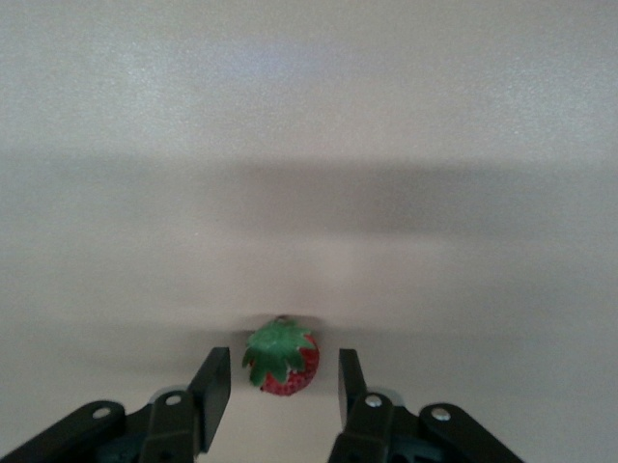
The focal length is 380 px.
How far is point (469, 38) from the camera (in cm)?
14.2
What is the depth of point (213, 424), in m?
0.13
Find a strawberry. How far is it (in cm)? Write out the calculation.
Location: (282, 356)
Opposite edges: (264, 326), (298, 390)
Size in the image = sqrt((298 - 264)^2 + (390 - 326)^2) = 72 px
Actual size ≈ 2.9 cm
Depth = focal length * actual size / size in the image = 380 * 2.9 / 72 = 15.3 cm
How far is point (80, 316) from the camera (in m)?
0.17
